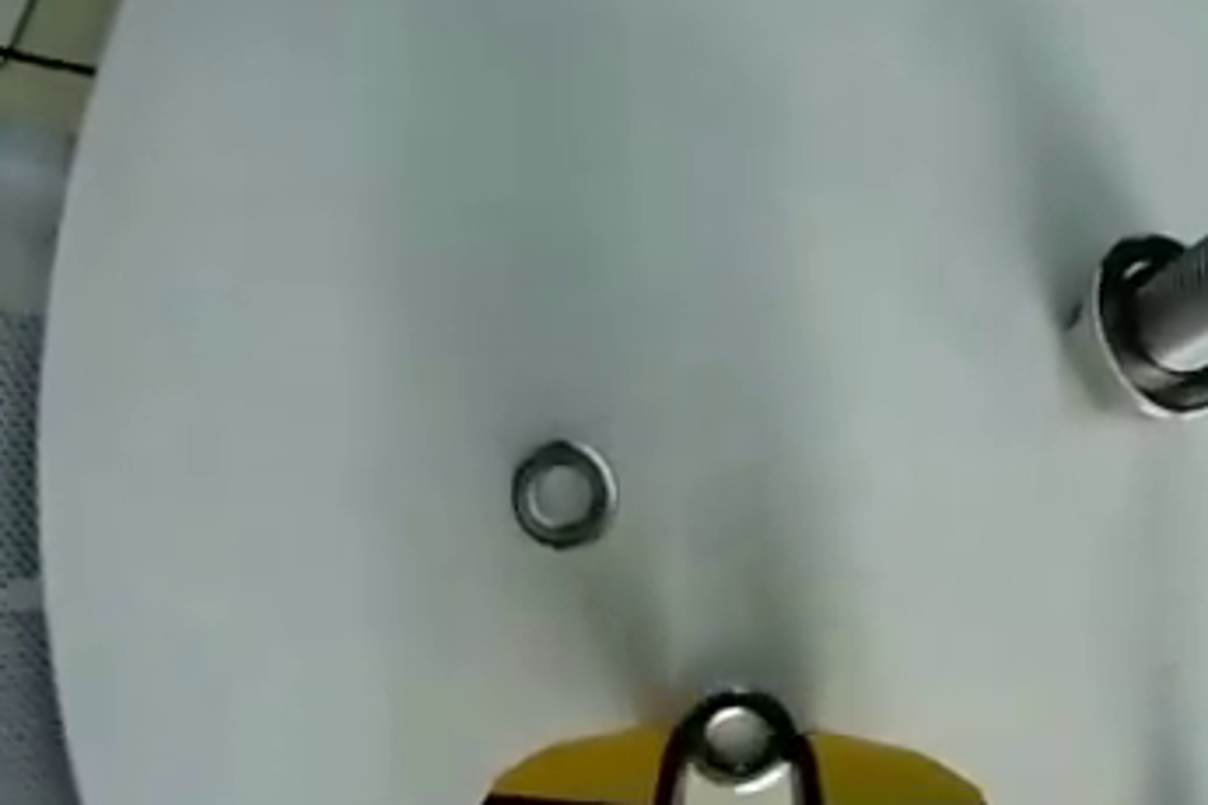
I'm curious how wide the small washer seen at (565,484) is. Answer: Close to 1.9 centimetres.
